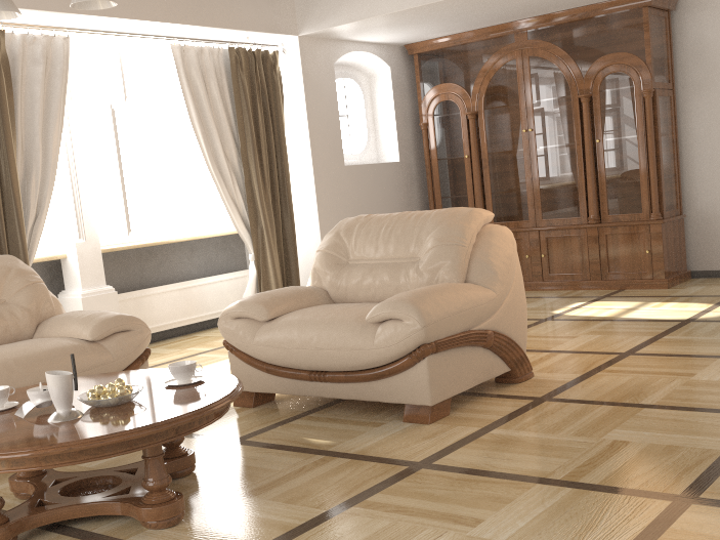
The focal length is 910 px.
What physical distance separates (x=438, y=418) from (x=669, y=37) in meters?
4.77

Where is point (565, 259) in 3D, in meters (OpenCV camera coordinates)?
(1.76, -0.09, 7.71)

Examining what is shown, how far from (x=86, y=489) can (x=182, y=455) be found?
15.0 inches

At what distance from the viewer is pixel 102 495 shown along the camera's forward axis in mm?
3172

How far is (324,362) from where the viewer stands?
4.22 metres

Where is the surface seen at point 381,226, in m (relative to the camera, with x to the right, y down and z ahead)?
(0.11, -0.23, 4.80)

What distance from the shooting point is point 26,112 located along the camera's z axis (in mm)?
5721

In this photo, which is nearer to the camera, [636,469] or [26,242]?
[636,469]

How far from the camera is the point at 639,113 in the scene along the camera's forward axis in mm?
7177

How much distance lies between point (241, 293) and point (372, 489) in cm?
487

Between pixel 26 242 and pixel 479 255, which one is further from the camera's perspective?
pixel 26 242

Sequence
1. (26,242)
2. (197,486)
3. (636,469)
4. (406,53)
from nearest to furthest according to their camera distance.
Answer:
(636,469) → (197,486) → (26,242) → (406,53)

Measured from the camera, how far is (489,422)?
3861mm

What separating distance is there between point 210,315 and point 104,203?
1402 millimetres

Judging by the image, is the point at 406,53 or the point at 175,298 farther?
the point at 406,53

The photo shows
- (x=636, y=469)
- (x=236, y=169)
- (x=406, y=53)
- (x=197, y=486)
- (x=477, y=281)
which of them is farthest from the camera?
(x=406, y=53)

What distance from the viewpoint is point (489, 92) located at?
7991 millimetres

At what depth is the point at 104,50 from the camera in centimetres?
649

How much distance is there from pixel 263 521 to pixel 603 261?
5156 mm

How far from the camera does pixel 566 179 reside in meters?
7.65

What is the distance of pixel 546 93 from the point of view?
302 inches

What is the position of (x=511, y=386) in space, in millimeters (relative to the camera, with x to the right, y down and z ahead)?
(751, 578, 4462)

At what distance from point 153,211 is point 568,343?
372cm
